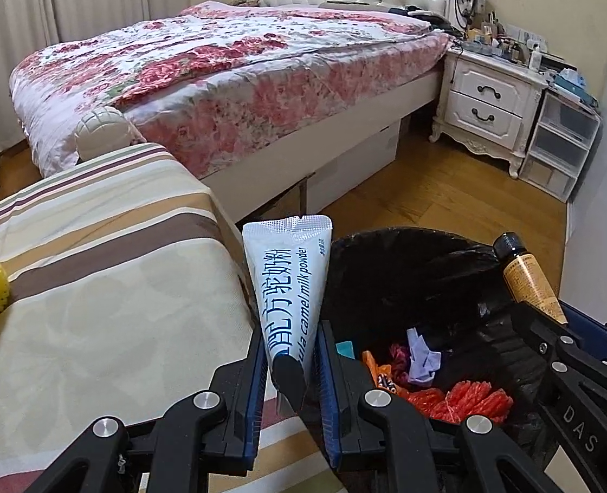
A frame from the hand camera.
Given the surface at (84, 130) and the surface at (201, 123), the farther one from the lens is the surface at (201, 123).
Looking at the surface at (478, 27) and the surface at (477, 231), the camera sits closer to the surface at (477, 231).
The Euclidean distance from the surface at (478, 27) to the surface at (79, 259) measures 2124 mm.
Looking at the surface at (79, 259) and the surface at (278, 54), what sits nearer the lens is the surface at (79, 259).
The estimated distance from the surface at (84, 130) to the surface at (477, 231) is 1282 mm.
The distance from the surface at (560, 351) to the surface at (278, 54) is 813 mm.
